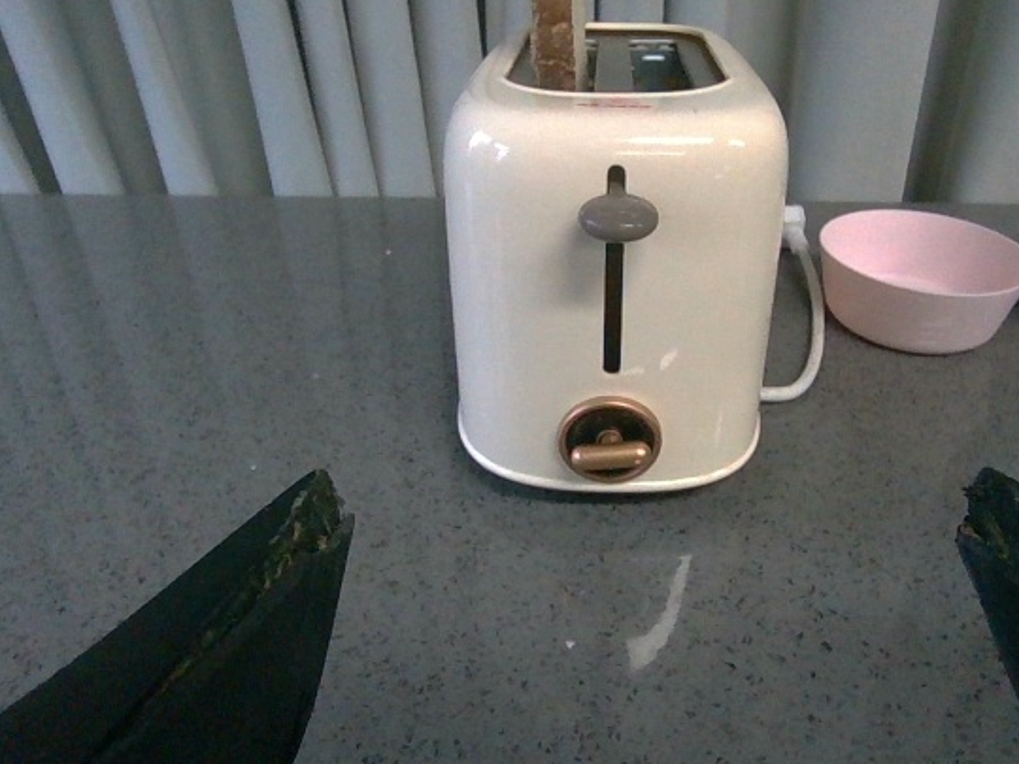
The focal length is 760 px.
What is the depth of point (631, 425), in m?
0.28
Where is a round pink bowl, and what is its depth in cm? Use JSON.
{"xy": [919, 302], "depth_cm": 39.1}
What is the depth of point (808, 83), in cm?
59.7
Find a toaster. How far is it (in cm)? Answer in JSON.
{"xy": [614, 212], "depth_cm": 22.3}
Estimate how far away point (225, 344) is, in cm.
42.7
